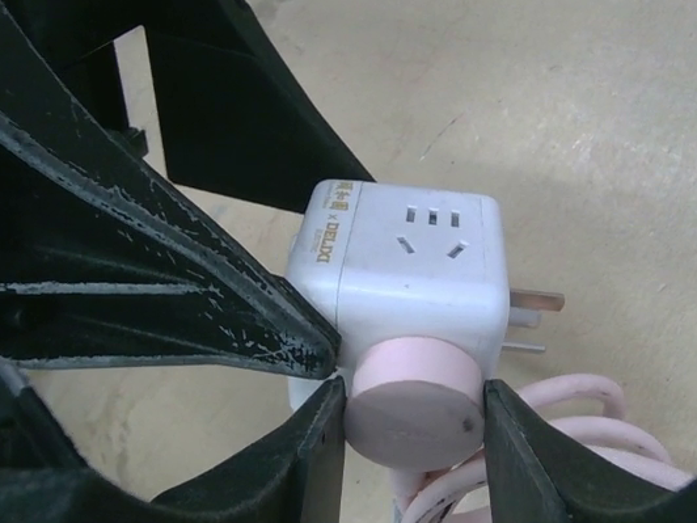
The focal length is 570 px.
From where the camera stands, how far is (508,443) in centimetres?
9.6

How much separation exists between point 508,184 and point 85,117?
0.177 metres

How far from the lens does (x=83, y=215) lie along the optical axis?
0.125 meters

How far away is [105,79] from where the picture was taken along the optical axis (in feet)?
0.584

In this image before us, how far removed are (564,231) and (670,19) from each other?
9.7 centimetres

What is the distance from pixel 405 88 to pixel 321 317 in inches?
7.55

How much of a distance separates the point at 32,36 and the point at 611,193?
0.628 ft

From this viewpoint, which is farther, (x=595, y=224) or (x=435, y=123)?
(x=435, y=123)

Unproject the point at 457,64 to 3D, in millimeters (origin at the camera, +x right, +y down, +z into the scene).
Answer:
(54, -97, 280)

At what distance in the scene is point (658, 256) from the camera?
198 millimetres

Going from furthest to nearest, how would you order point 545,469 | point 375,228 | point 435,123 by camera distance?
1. point 435,123
2. point 375,228
3. point 545,469

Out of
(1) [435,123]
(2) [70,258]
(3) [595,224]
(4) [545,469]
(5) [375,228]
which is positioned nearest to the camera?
(4) [545,469]

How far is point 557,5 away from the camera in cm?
25.4

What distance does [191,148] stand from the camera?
192 mm

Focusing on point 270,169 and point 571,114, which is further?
point 571,114

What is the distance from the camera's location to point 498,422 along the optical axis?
108 mm

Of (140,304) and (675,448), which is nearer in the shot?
(140,304)

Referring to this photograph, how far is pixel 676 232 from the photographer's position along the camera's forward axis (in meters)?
0.196

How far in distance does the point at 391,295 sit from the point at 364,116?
0.192 m

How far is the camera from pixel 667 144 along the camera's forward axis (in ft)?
0.678

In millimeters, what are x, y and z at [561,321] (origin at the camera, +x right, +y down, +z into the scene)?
(84, 24, 214)

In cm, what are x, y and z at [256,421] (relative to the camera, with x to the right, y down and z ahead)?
(-4.7, 8.3, 30.1)

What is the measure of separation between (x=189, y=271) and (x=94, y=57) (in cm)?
7.7
